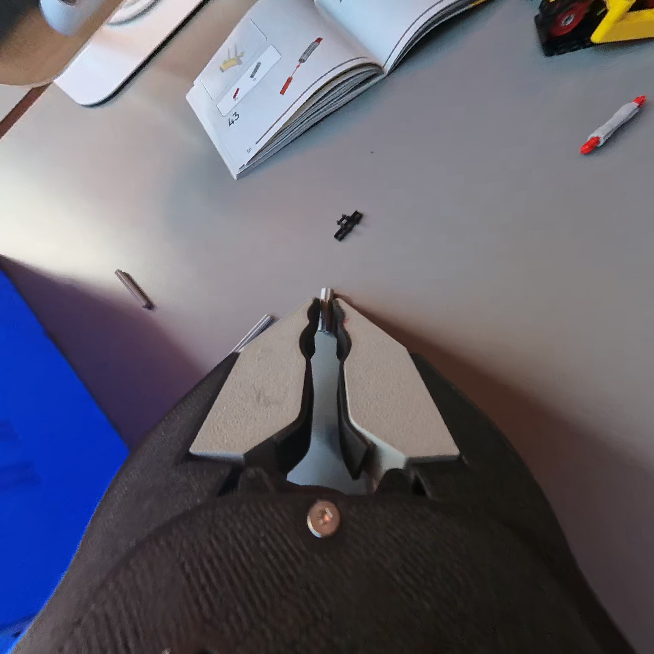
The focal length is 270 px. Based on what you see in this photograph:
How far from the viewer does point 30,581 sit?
0.082 metres

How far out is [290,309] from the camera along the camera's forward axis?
0.527 feet

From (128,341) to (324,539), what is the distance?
0.605ft

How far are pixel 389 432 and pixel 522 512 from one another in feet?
0.096

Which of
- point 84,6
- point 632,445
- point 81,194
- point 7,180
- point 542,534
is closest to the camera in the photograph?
point 542,534

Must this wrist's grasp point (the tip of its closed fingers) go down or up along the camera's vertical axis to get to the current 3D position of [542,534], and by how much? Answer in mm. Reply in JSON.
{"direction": "down", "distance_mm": 54}

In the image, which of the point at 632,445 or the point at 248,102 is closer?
the point at 632,445

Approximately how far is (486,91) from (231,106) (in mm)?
166

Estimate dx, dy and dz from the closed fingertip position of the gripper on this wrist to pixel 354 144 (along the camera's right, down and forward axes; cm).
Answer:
(1.8, -10.2, 2.5)

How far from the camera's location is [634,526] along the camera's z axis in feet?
0.355

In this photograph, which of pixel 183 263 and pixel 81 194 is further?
pixel 81 194

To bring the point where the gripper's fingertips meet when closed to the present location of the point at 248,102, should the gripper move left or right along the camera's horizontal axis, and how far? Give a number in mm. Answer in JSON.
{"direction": "left", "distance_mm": 53}

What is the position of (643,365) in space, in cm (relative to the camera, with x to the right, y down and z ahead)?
(13.8, 1.7, 11.9)

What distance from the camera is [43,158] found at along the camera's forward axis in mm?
239

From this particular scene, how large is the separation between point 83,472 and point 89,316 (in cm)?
11.2

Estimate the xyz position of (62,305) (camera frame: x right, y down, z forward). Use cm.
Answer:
(-18.9, -1.6, 19.6)

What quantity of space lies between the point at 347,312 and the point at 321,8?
0.244 meters

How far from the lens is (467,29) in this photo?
17.8cm

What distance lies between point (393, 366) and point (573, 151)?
0.164 metres

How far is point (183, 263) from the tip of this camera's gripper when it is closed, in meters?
0.104

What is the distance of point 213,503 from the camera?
0.052 metres

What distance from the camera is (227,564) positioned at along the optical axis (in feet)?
0.145

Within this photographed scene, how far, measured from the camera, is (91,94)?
0.789 ft

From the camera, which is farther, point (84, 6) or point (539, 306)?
point (84, 6)

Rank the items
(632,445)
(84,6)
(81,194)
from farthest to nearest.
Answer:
1. (81,194)
2. (84,6)
3. (632,445)

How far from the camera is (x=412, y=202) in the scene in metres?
0.160

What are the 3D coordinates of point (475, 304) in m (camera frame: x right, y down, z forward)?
(0.076, -0.012, 0.140)
